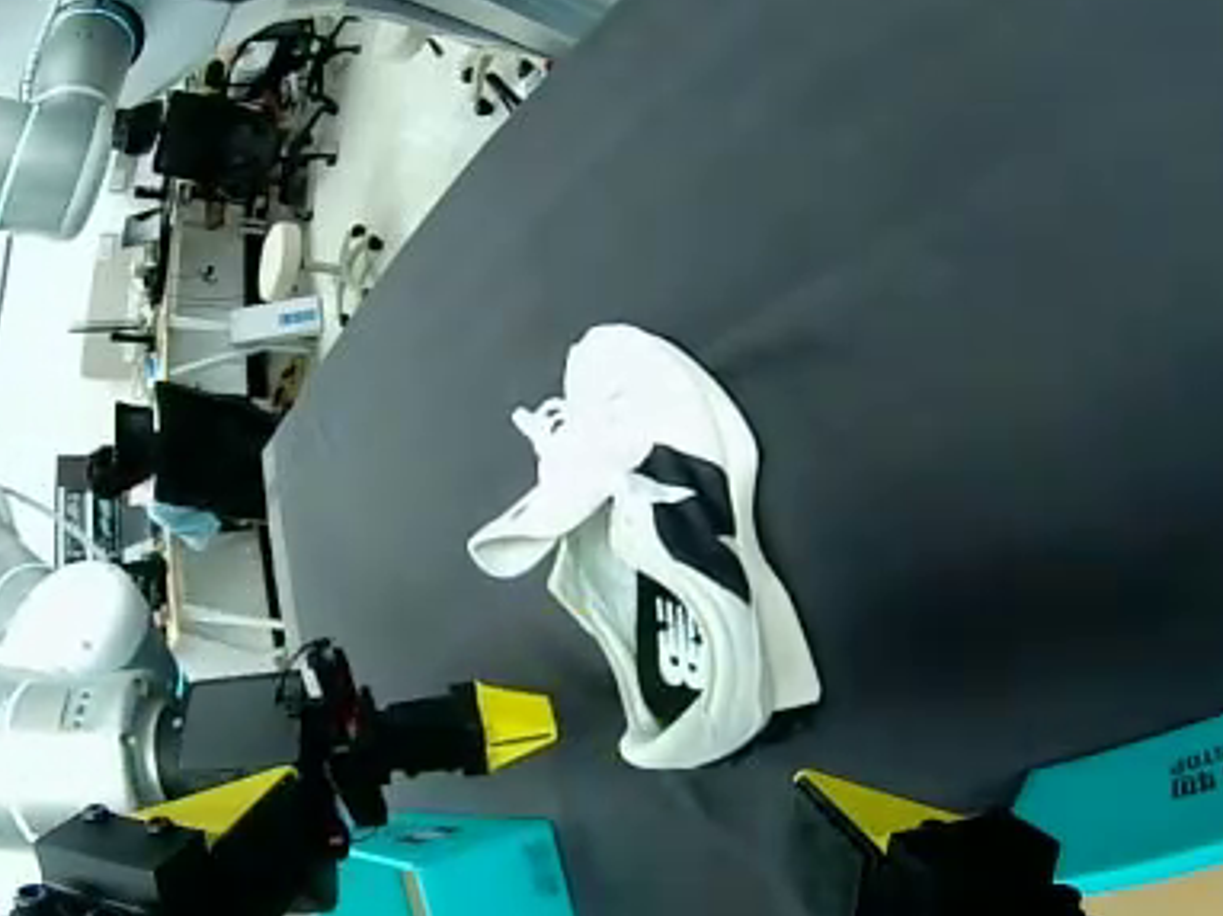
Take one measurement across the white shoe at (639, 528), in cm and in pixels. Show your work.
True size ≈ 24.4 cm
Edges: (544, 404), (782, 714)
Size in the image = √((782 - 544)² + (714 - 404)²) = 391 px
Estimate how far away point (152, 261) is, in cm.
281.2
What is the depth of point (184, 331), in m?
2.855
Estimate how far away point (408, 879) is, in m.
0.806
